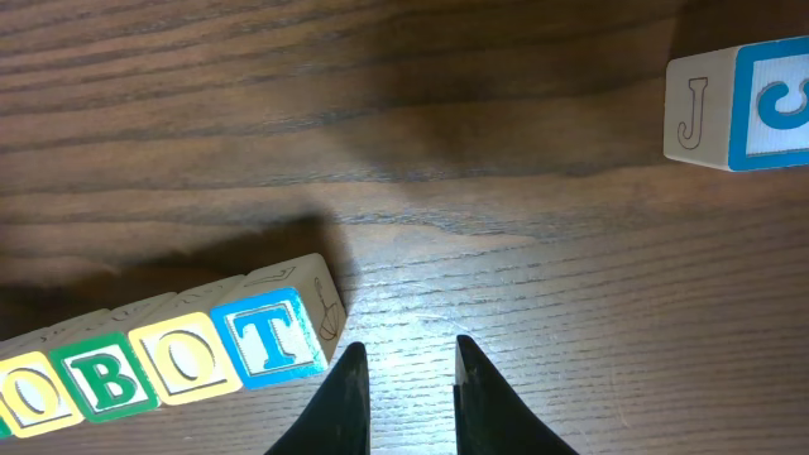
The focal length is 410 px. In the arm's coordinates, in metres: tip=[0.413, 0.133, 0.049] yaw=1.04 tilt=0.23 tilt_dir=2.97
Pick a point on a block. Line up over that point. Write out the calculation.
Block: pixel (737, 87)
Going straight down, the gripper lands at: (413, 287)
Offset right in the picture ~ 0.078 m
Offset up in the picture ~ 0.066 m
Picture right, in the arm's axes = (cos(yaw), sin(yaw)) = (cos(1.04), sin(1.04)) = (0.506, 0.862)
Picture up, in the arm's axes = (-sin(yaw), cos(yaw)) = (-0.862, 0.506)
Move = offset right * picture right + offset up * picture up = 0.078 * (0.506, 0.862) + 0.066 * (-0.862, 0.506) = (-0.017, 0.101) m
Goal = tip + move = (0.413, 0.133) + (-0.017, 0.101) = (0.396, 0.234) m
Distance to move = sqrt((-0.017)**2 + 0.101**2) = 0.102 m
Lined up before moving (within 0.02 m)? 0.102 >= 0.02, so no
